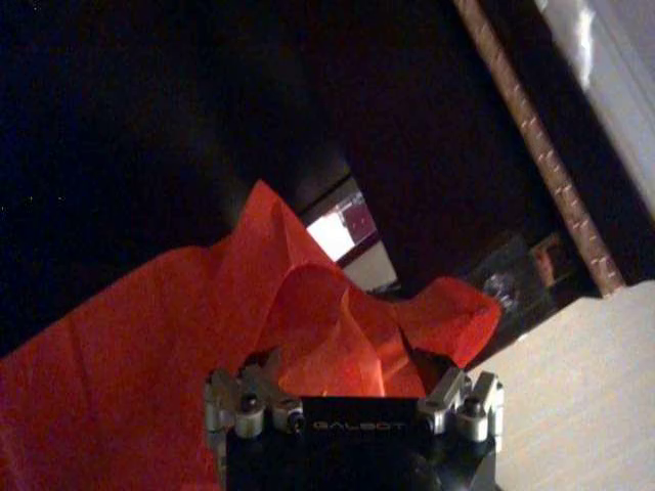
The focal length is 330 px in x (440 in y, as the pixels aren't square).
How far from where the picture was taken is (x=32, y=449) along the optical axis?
0.294 m

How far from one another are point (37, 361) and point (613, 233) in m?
0.501

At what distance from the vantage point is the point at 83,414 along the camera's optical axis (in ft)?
0.980

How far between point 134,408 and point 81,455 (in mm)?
55

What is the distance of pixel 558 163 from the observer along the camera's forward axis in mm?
275

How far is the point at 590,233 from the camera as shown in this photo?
0.260 metres

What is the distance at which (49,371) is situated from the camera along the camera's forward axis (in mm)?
303

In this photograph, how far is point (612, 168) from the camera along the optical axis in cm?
26.4

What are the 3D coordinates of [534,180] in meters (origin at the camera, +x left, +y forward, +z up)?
(-0.180, 0.295, 0.046)

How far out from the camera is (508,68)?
0.956 feet

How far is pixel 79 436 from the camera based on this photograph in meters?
0.296

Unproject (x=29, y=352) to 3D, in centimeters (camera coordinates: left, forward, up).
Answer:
(28.1, 30.6, -7.2)

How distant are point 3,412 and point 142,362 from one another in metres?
0.125

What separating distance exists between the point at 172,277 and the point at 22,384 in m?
0.151

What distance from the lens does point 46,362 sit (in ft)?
1.000

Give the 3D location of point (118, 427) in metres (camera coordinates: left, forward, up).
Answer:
(0.193, 0.296, -0.120)

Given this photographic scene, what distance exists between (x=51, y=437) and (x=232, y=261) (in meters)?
0.201
